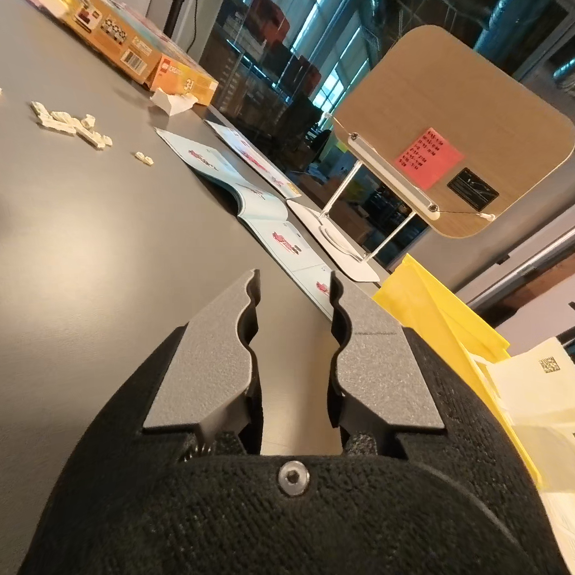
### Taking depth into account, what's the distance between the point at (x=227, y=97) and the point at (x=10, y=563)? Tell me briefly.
About 434.1 cm.

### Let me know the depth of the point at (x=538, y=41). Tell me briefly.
Somewhere near 285.6 cm.

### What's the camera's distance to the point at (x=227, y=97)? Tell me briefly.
Roughly 353.5 cm from the viewpoint.

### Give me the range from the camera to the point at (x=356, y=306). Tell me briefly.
It's about 10.3 cm away.

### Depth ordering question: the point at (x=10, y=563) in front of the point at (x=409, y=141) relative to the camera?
Yes

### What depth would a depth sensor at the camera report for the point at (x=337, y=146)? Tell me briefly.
It's about 485.0 cm away.

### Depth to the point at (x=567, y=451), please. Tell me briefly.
Maybe 17.6 cm.

